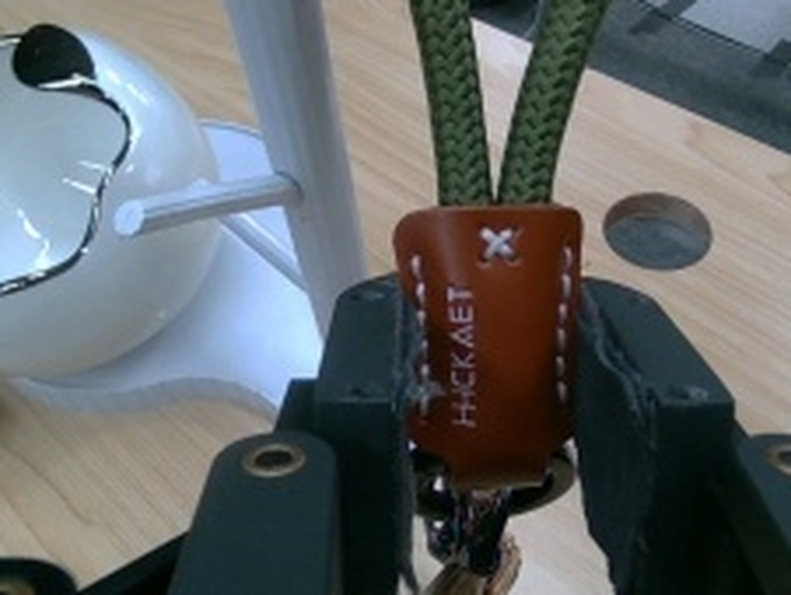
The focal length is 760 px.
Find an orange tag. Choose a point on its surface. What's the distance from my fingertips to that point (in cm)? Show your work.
Where the fingertips would meet: pixel (488, 358), depth ≈ 11.2 cm
Orange tag: pixel (488, 257), depth ≈ 9.3 cm
Forward = object depth - fingertip depth = 9.3 - 11.2 = -1.9 cm
Right of the fingertips ≈ -0.2 cm
Down from the fingertips ≈ -1.4 cm
Total distance = √(forward² + right² + down²) = √((-1.9)² + (-0.2)² + (-1.4)²) = 2.4 cm
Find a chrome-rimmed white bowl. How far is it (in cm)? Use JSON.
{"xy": [57, 134], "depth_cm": 32.2}
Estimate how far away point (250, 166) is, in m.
0.38
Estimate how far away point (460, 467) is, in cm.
9.7
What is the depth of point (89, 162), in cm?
32.3
